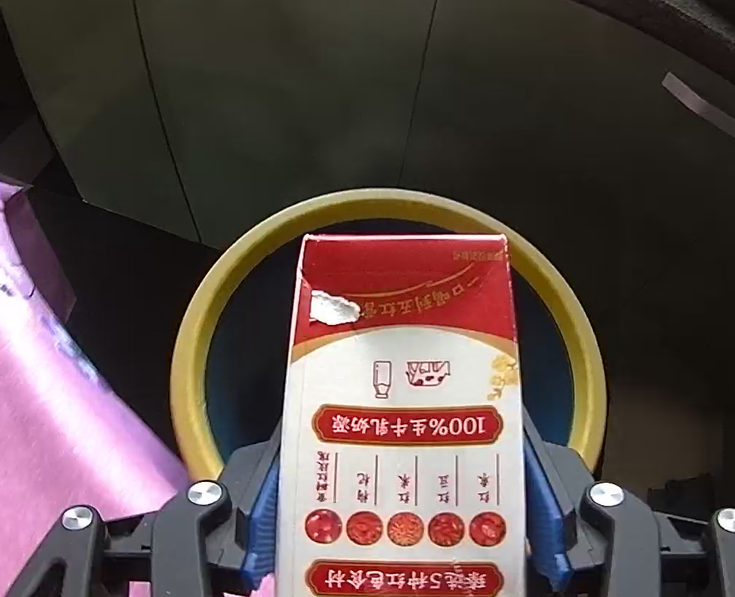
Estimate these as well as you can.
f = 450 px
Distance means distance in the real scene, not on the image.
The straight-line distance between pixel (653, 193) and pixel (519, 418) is 50 centimetres.
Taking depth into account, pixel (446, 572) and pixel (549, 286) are 22 centimetres apart.
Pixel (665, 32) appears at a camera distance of 29 centimetres.
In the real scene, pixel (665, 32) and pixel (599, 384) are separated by 34 centimetres, point to point.
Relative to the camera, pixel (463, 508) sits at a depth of 8 centimetres.
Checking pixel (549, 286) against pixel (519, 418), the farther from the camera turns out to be pixel (549, 286).
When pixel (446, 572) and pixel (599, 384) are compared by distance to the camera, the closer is pixel (446, 572).
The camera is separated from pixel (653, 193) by 45 centimetres.
